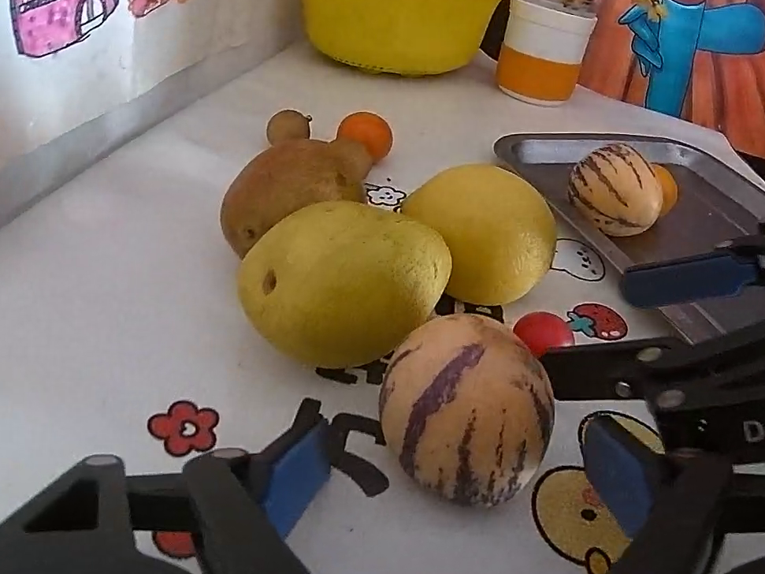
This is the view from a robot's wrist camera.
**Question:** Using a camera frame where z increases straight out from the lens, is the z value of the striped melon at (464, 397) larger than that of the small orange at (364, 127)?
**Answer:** no

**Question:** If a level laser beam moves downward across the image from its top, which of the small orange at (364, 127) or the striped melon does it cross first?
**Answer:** the small orange

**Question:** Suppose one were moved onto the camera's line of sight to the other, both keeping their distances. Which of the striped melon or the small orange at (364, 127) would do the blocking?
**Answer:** the striped melon

